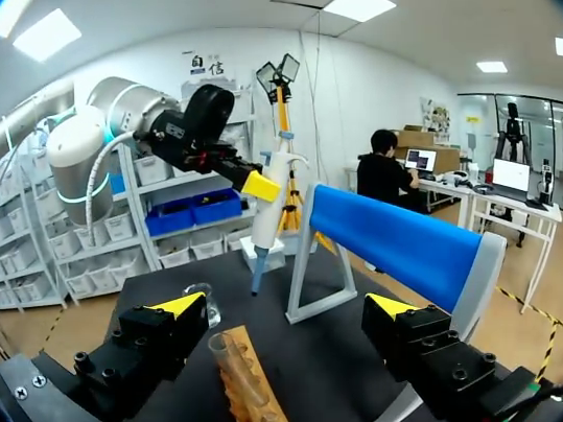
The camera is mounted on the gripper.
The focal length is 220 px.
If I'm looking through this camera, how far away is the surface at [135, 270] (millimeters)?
1635 mm
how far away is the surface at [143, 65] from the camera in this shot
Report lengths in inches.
64.4 in
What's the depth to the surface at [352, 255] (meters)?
2.039 m
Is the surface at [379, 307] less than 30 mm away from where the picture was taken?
Nope
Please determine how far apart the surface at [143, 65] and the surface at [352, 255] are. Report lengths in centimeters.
299.3 cm
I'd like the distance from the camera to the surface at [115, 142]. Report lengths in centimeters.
21.0 cm
